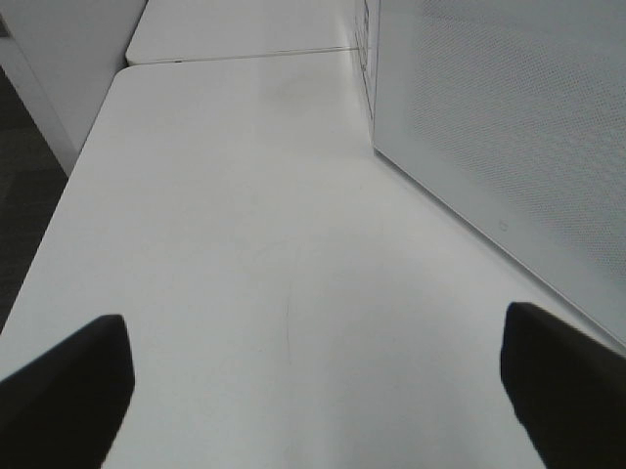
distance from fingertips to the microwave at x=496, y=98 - 288 millimeters
